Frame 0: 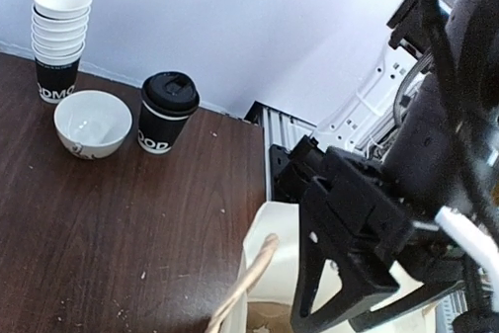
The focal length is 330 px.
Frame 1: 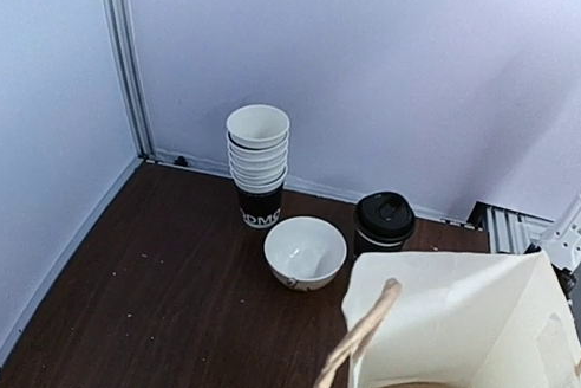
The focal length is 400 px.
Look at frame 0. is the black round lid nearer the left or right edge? left
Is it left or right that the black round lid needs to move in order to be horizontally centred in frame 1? left
